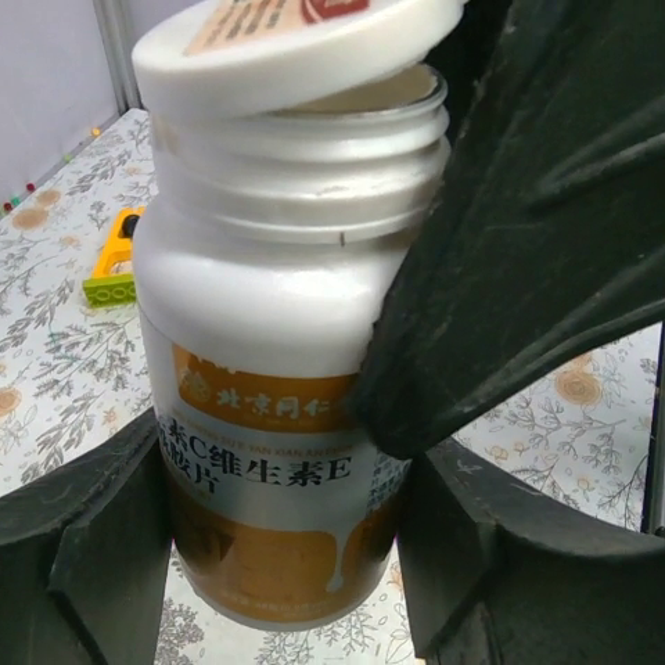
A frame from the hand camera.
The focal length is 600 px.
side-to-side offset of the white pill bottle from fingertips 3 mm to the right
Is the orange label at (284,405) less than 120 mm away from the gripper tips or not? Yep
